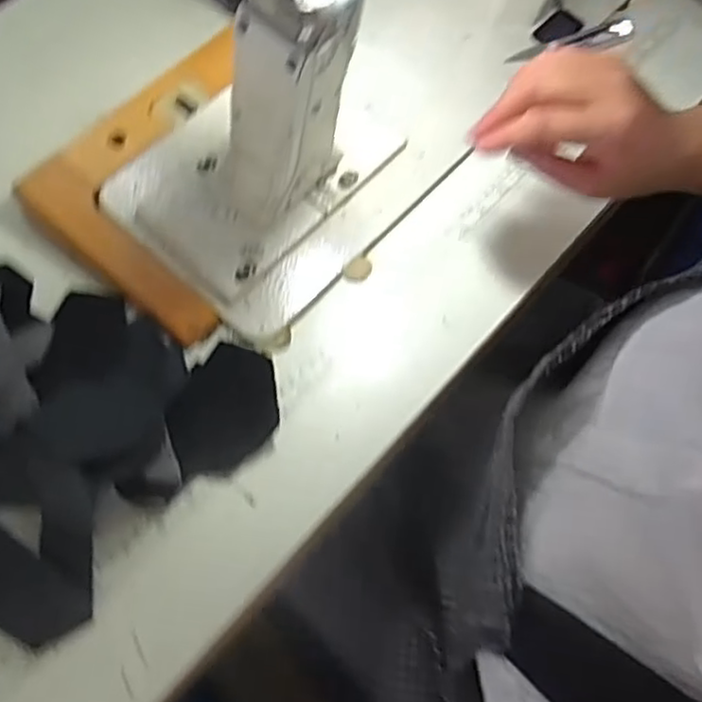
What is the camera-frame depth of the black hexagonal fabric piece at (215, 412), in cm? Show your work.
Opposite edges: (221, 342), (220, 476)
Physical span across the line of sight: about 8.7 cm
Apparent span = sqrt((221 - 220)^2 + (476 - 342)^2) = 134 px
Focal length: about 700 px
Depth = focal length * physical span / apparent span = 700 * 8.7 / 134 = 45.4 cm
